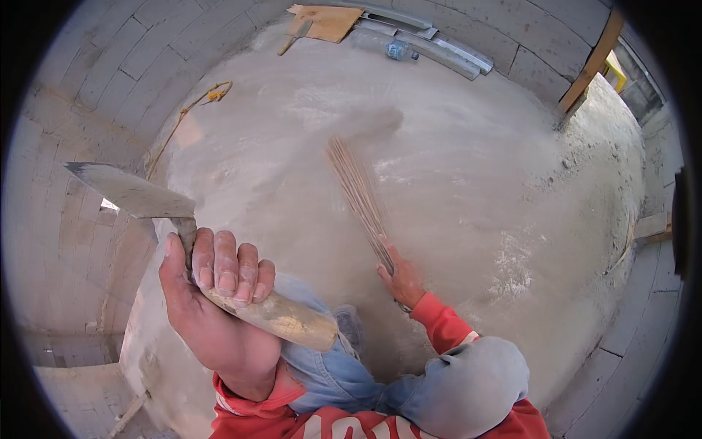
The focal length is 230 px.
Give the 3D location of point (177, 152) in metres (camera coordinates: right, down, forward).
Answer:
(-0.955, -0.400, 0.957)

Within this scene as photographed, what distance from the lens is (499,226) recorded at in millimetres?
544

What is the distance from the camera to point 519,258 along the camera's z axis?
0.515 meters

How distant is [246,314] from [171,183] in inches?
47.51

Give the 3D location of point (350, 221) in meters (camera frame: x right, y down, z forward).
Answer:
(0.011, -0.007, 0.656)

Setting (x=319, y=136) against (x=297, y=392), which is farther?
(x=319, y=136)

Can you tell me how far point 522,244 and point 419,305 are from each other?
0.395m

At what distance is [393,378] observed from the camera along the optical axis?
49.8 centimetres

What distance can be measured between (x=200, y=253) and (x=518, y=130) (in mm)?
902

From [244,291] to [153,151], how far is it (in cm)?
168.6

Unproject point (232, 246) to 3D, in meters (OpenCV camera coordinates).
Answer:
(-0.079, 0.016, 0.141)

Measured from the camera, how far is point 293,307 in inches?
6.35

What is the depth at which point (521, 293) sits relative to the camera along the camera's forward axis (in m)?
0.491

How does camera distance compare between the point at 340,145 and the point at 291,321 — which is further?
the point at 340,145

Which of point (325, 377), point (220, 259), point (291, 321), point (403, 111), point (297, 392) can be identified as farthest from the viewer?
point (403, 111)

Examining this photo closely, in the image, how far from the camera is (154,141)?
1.090 metres

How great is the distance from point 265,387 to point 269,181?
675mm

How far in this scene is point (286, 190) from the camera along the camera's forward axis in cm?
71.7

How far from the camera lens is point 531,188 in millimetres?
529

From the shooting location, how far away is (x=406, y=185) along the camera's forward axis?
24.88 inches

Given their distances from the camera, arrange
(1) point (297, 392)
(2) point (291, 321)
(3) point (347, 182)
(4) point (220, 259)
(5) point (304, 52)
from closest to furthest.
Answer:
(4) point (220, 259) < (2) point (291, 321) < (1) point (297, 392) < (3) point (347, 182) < (5) point (304, 52)

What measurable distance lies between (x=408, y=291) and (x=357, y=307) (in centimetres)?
20.7

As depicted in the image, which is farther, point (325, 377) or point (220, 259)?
point (325, 377)
